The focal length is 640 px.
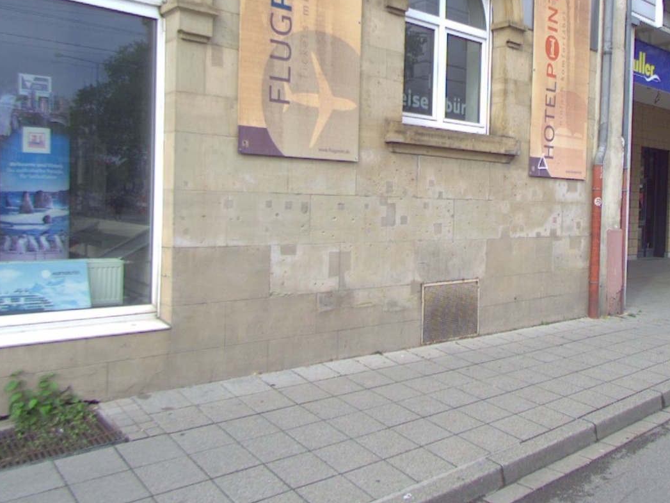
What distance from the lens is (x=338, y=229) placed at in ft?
17.1

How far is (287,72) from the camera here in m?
4.81

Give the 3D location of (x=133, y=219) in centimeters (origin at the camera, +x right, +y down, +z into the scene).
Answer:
(-138, -22, 453)

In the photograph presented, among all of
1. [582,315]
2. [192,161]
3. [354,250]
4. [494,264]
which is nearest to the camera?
[192,161]

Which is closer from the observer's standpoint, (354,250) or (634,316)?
(354,250)

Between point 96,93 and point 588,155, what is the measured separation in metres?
5.47

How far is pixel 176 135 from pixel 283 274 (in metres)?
1.29

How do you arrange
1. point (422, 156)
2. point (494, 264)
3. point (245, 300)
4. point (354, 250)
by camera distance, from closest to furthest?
1. point (245, 300)
2. point (354, 250)
3. point (422, 156)
4. point (494, 264)

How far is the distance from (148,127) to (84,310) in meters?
1.25

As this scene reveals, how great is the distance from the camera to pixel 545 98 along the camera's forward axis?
6692 millimetres

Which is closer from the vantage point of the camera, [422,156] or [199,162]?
[199,162]

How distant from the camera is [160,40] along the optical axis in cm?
453

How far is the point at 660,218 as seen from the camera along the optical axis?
692 inches

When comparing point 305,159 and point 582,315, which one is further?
point 582,315

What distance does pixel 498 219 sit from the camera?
639 cm

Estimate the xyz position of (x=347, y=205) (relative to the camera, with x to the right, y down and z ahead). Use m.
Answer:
(0.11, -0.37, 5.28)

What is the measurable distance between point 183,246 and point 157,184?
46 centimetres

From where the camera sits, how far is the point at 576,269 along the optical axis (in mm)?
7310

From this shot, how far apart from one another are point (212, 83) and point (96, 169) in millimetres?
945

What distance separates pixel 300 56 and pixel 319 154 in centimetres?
74

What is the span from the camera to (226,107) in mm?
4553

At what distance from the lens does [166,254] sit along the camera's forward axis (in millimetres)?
4526

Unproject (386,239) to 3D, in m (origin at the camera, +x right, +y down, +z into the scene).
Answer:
(0.45, -0.10, 5.54)
